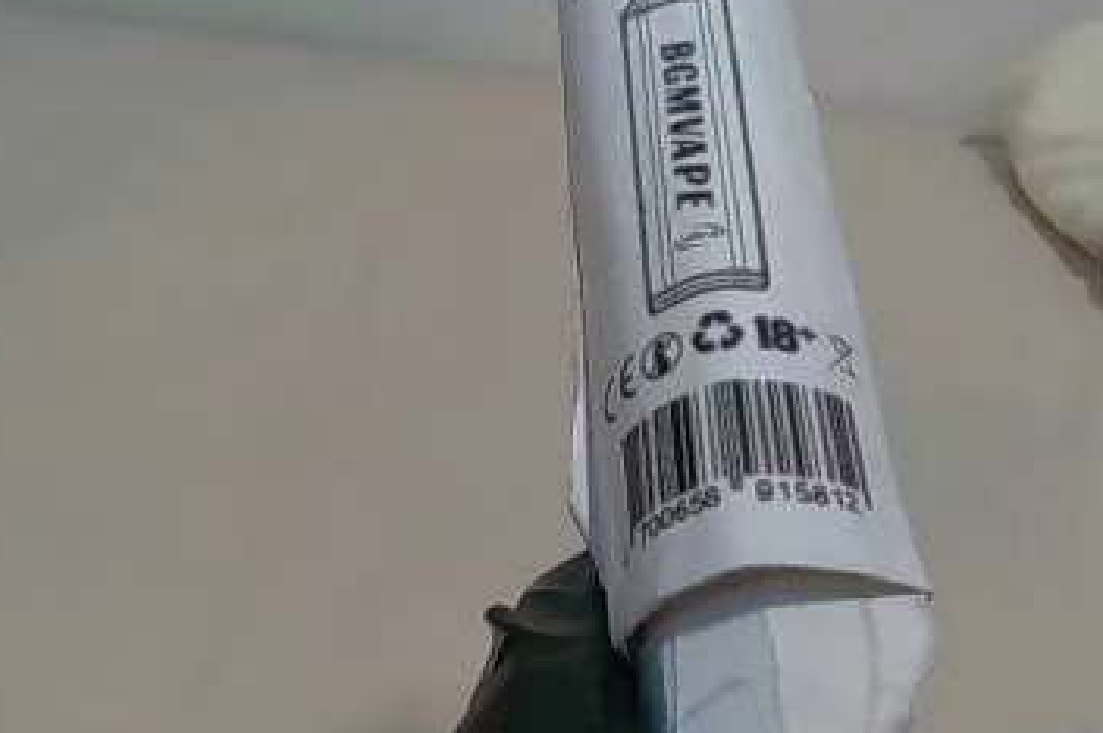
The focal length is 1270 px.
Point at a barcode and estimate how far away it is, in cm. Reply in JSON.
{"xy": [728, 430], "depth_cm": 8.3}
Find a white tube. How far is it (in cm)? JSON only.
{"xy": [763, 571], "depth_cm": 7.6}
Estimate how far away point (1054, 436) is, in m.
0.52
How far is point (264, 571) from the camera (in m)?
0.41
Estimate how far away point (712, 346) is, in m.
0.09
